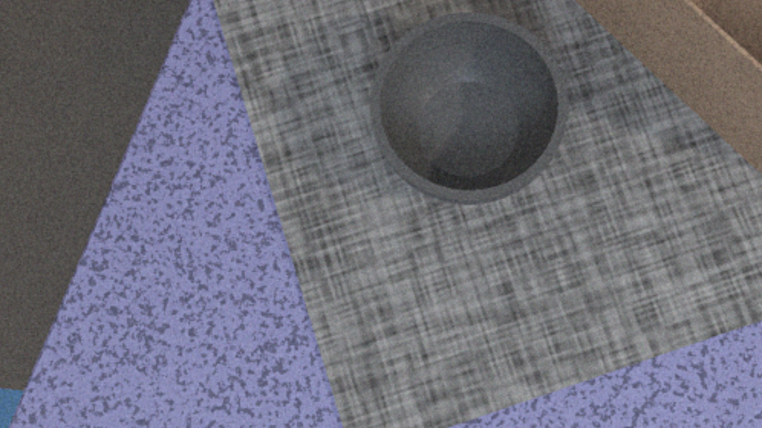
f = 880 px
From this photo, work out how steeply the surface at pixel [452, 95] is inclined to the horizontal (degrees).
0
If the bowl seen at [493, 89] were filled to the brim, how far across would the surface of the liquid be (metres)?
0.074
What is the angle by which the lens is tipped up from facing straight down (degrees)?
15
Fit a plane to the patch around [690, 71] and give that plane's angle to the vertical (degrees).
0
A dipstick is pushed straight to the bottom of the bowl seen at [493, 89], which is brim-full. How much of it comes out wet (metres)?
0.030
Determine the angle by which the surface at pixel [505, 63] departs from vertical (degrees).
34
